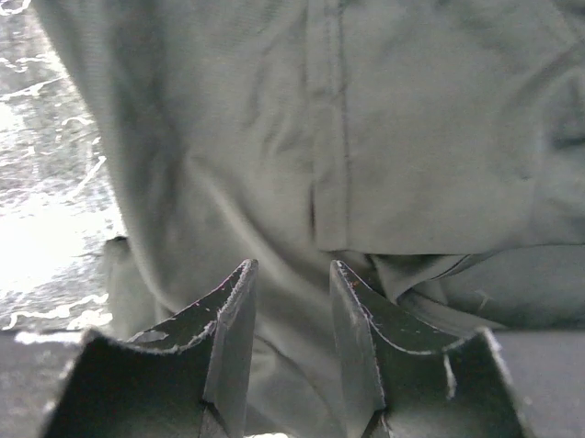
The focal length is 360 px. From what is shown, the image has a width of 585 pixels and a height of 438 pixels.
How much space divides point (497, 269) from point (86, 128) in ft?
0.786

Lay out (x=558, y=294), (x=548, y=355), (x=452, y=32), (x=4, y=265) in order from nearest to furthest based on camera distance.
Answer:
(x=548, y=355), (x=452, y=32), (x=558, y=294), (x=4, y=265)

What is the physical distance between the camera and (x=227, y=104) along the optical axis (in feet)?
0.618

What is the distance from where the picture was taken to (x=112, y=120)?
0.186 meters

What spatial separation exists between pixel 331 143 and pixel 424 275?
9.0cm

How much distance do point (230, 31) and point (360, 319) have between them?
15.8 cm

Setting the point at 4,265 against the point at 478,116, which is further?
the point at 4,265

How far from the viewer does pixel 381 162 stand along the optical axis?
0.189 meters

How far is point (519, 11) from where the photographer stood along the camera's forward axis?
16.7 cm

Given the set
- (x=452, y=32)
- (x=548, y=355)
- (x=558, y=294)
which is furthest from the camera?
(x=558, y=294)

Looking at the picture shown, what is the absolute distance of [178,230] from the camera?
8.12 inches

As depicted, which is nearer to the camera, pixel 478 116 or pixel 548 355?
pixel 548 355

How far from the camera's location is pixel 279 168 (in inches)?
7.64

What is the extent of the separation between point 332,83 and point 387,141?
0.135 ft

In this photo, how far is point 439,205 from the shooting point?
19.1 cm

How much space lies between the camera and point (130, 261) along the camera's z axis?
0.215m

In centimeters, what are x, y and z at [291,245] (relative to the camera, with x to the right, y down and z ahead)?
(-0.1, 1.5, 20.4)

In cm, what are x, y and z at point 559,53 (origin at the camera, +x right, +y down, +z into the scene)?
(12.8, -7.9, 16.9)

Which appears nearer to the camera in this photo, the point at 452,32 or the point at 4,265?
the point at 452,32

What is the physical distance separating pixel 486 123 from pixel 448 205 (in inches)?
1.76

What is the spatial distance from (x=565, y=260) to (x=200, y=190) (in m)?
0.203

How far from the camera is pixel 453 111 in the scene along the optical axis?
180mm

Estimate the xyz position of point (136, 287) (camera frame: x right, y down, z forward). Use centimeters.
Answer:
(-9.4, 4.2, 21.7)
